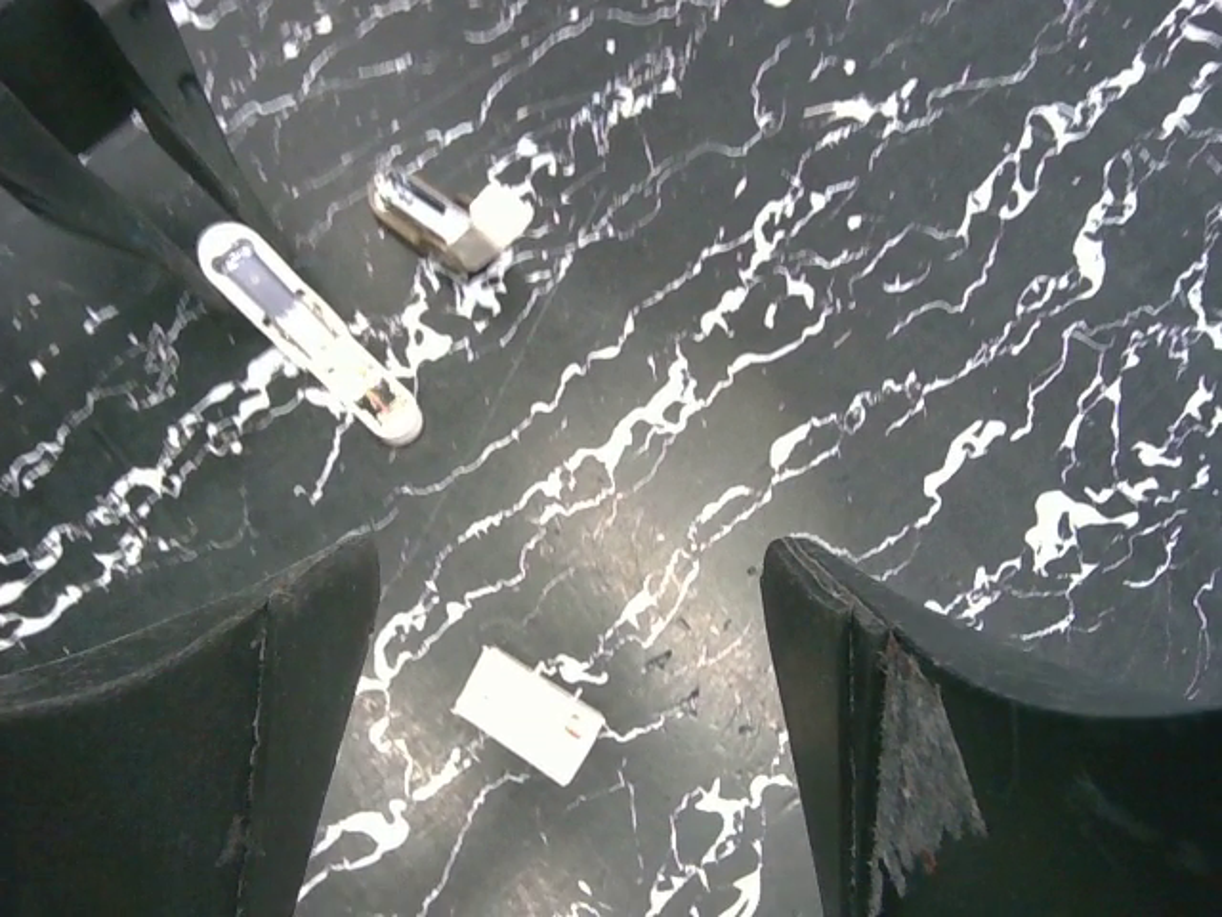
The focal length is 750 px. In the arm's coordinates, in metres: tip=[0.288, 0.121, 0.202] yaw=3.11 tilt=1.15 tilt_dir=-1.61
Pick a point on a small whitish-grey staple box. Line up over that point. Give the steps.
Small whitish-grey staple box: pixel (506, 702)
Where the gripper would land: (570, 615)
Gap right in the image ≈ -0.025 m
Gap up in the image ≈ -0.035 m
Image right, in the arm's axes = (cos(yaw), sin(yaw)) = (cos(3.11), sin(3.11)) = (-1.000, 0.032)
Image up, in the arm's axes = (-sin(yaw), cos(yaw)) = (-0.032, -1.000)
Move = gap right × image right + gap up × image up = -0.025 × (-1.000, 0.032) + (-0.035) × (-0.032, -1.000) = (0.026, 0.034) m
Goal = tip + move = (0.288, 0.121) + (0.026, 0.034) = (0.314, 0.155) m
Distance to move = √(0.026² + 0.034²) = 0.043 m
Lined up to begin with (within 0.02 m)? 0.043 ≥ 0.02, so no
